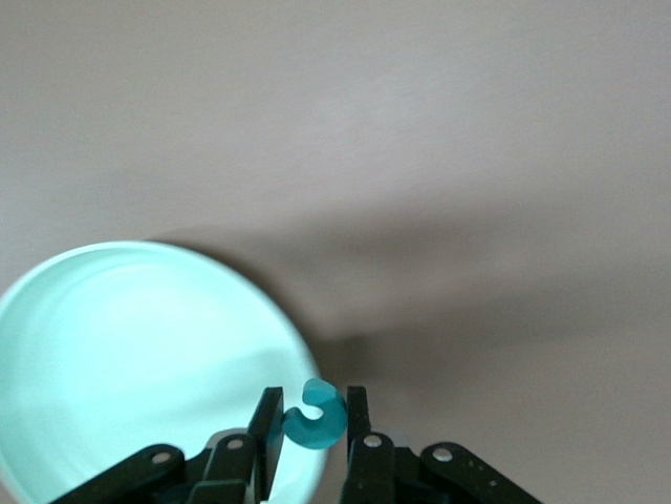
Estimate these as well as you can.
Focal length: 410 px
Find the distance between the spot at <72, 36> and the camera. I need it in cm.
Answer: 21.2 centimeters
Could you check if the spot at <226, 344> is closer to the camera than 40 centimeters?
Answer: yes
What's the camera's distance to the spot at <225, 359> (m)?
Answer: 0.228 meters
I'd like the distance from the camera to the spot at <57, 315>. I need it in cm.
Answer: 22.7 centimeters
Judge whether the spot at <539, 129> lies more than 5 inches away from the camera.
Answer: yes
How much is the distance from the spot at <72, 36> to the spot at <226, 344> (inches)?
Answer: 7.2 inches
